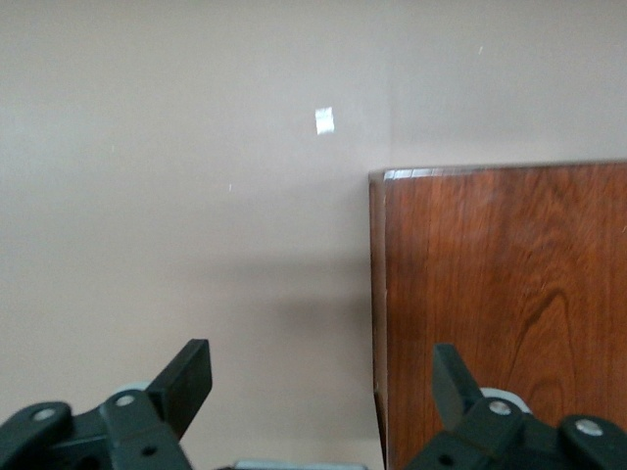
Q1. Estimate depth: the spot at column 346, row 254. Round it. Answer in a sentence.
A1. It's roughly 22 in from the lens.

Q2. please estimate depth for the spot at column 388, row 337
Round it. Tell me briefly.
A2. Close to 14 in.

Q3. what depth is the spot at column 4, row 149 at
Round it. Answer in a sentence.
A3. The spot at column 4, row 149 sits about 22 in away.

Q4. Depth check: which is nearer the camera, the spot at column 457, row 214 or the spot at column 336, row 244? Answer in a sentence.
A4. That would be the spot at column 457, row 214.

